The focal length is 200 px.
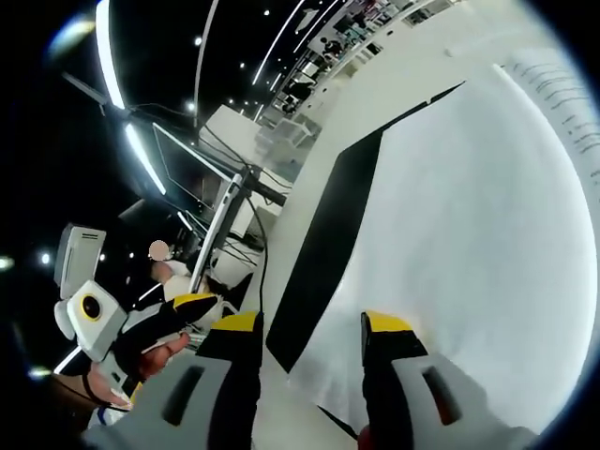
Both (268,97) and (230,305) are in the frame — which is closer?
(230,305)

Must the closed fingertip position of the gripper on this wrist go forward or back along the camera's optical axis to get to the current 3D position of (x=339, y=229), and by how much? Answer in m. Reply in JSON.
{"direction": "forward", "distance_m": 0.084}

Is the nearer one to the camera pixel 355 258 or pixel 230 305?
pixel 355 258

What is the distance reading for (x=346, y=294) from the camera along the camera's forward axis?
0.150 meters

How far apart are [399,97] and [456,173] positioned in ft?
0.682

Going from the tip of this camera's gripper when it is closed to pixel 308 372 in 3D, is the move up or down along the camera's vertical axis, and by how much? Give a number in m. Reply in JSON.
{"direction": "down", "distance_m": 0.057}

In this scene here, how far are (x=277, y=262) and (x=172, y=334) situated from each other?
0.205 m

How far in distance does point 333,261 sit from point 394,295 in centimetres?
8.6

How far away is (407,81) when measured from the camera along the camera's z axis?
0.230 m

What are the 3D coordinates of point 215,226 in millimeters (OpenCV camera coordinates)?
(-177, -6, 351)

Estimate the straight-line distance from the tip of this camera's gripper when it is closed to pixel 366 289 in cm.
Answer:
4.4

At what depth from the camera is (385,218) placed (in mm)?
153

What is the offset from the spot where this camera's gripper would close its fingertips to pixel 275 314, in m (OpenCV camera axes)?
(-0.046, 0.049, 0.112)

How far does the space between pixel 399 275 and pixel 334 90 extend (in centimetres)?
247.3

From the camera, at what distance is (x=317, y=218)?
0.894 feet

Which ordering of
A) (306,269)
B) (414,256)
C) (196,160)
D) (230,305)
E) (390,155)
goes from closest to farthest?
1. (414,256)
2. (390,155)
3. (306,269)
4. (196,160)
5. (230,305)

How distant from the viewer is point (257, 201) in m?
1.860

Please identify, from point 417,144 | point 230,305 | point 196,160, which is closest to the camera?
point 417,144

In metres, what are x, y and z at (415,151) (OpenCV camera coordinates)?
(0.099, -0.072, 0.152)

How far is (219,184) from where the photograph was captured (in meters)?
0.402

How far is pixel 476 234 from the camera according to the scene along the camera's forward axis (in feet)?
0.251

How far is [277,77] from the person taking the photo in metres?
3.823

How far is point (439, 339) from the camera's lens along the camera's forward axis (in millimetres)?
69

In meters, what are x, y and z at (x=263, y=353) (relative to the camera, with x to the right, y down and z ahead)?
(-0.055, 0.157, 0.210)

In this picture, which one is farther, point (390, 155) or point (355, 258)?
point (390, 155)

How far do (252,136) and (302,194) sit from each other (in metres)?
4.218

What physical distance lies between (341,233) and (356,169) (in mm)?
97
